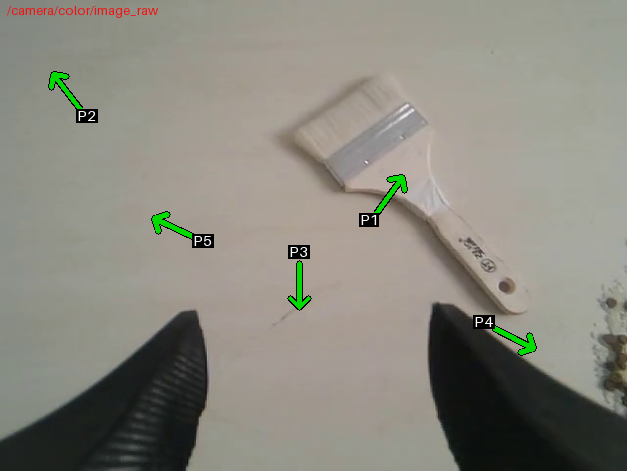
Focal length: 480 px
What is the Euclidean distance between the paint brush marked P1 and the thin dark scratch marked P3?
140mm.
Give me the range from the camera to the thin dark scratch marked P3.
388mm.
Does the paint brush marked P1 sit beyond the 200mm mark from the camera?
Yes.
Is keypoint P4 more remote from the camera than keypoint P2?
No.
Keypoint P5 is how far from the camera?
415mm.
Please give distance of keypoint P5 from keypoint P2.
182mm.
